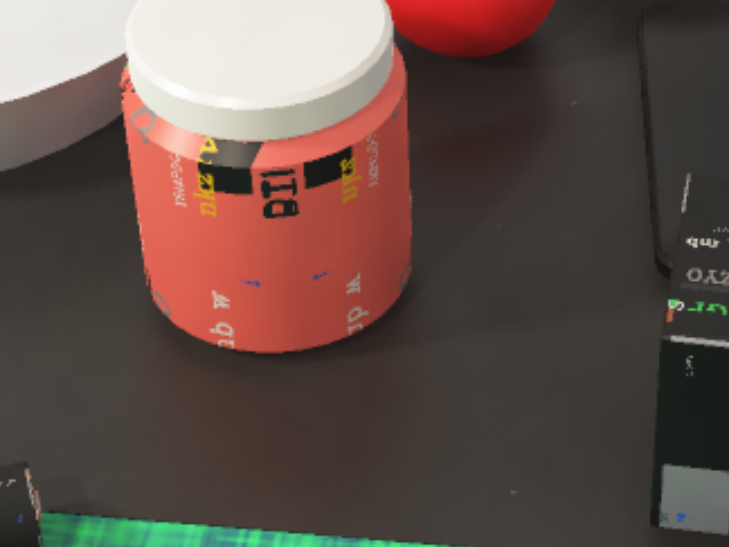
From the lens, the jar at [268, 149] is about 657 mm away.
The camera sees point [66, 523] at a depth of 666 mm.
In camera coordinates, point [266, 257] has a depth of 678 mm.
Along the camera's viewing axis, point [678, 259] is 626 mm out.
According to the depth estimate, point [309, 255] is 680 mm from the camera.
